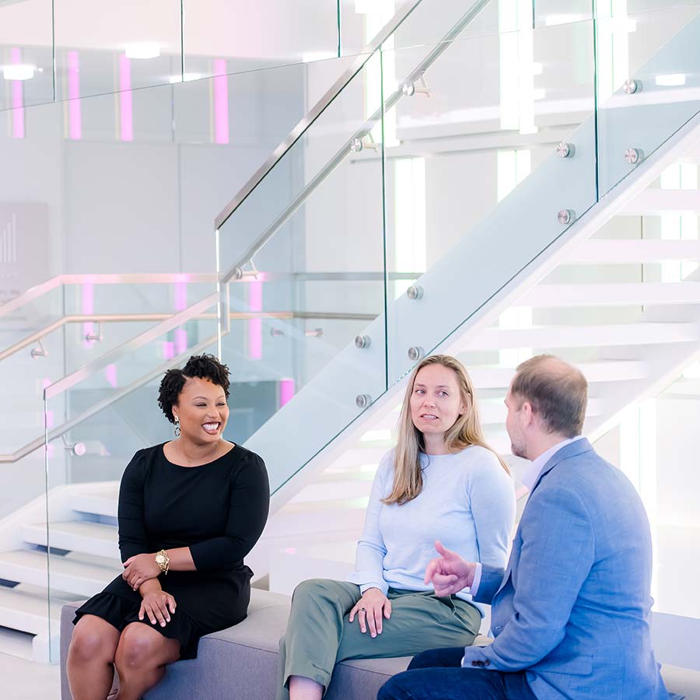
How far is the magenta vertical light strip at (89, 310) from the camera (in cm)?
712.5
